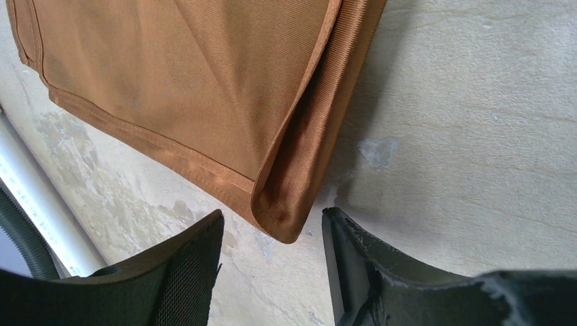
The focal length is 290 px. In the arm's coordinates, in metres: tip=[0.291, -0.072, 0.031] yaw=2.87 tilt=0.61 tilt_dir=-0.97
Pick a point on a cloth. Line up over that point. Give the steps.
Cloth: pixel (207, 103)
Where the gripper would land: (277, 215)
Offset right in the image ≈ -0.049 m
Offset up in the image ≈ 0.049 m
Image right, in the arm's axes = (cos(yaw), sin(yaw)) = (cos(2.87), sin(2.87)) = (-0.963, 0.268)
Image up, in the arm's axes = (-sin(yaw), cos(yaw)) = (-0.268, -0.963)
Move = offset right * image right + offset up * image up = -0.049 * (-0.963, 0.268) + 0.049 * (-0.268, -0.963) = (0.034, -0.060) m
Target = tip + move = (0.291, -0.072) + (0.034, -0.060) = (0.325, -0.132) m
Length of the move = sqrt(0.034^2 + (-0.060)^2) = 0.069 m
Already lined up (within 0.02 m)? 0.069 >= 0.02, so no
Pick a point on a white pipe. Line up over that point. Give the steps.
White pipe: pixel (22, 176)
Where the gripper would land: (277, 215)
Offset right in the image ≈ -0.281 m
Offset up in the image ≈ -0.045 m (measured parallel to the ground, though from here the point appears above the landing spot)
Image right, in the arm's axes = (cos(yaw), sin(yaw)) = (cos(2.87), sin(2.87)) = (-0.963, 0.268)
Image up, in the arm's axes = (-sin(yaw), cos(yaw)) = (-0.268, -0.963)
Move = offset right * image right + offset up * image up = -0.281 * (-0.963, 0.268) + (-0.045) * (-0.268, -0.963) = (0.283, -0.032) m
Target = tip + move = (0.291, -0.072) + (0.283, -0.032) = (0.574, -0.104) m
Length of the move = sqrt(0.283^2 + (-0.032)^2) = 0.285 m
Already lined up (within 0.02 m)? 0.285 >= 0.02, so no
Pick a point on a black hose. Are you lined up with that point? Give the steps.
Black hose: pixel (17, 225)
Where the gripper would land: (277, 215)
Offset right in the image ≈ -0.380 m
Offset up in the image ≈ -0.142 m
Image right, in the arm's axes = (cos(yaw), sin(yaw)) = (cos(2.87), sin(2.87)) = (-0.963, 0.268)
Image up, in the arm's axes = (-sin(yaw), cos(yaw)) = (-0.268, -0.963)
Move = offset right * image right + offset up * image up = -0.380 * (-0.963, 0.268) + (-0.142) * (-0.268, -0.963) = (0.404, 0.035) m
Target = tip + move = (0.291, -0.072) + (0.404, 0.035) = (0.695, -0.037) m
Length of the move = sqrt(0.404^2 + 0.035^2) = 0.406 m
Lined up (within 0.02 m)? 0.406 >= 0.02, so no
